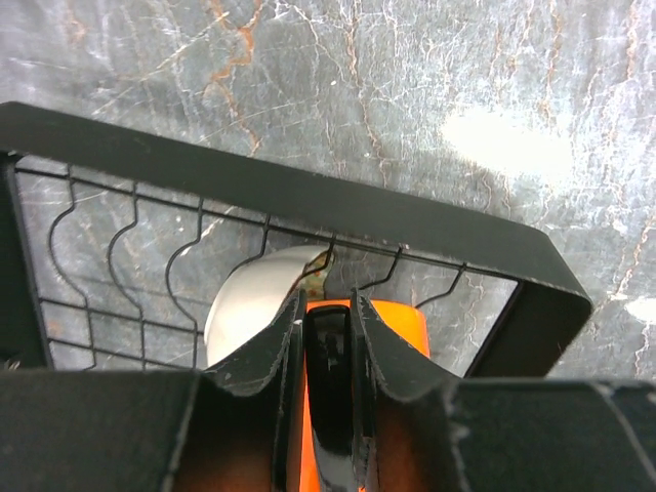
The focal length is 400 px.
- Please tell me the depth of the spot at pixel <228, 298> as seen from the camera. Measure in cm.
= 19.1
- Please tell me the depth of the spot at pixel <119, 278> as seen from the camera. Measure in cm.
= 26.9
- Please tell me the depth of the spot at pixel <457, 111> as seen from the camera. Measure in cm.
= 19.6
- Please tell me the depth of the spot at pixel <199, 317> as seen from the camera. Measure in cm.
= 27.9
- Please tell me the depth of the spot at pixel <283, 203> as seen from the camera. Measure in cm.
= 15.8
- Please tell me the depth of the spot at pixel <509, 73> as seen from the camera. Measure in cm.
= 18.5
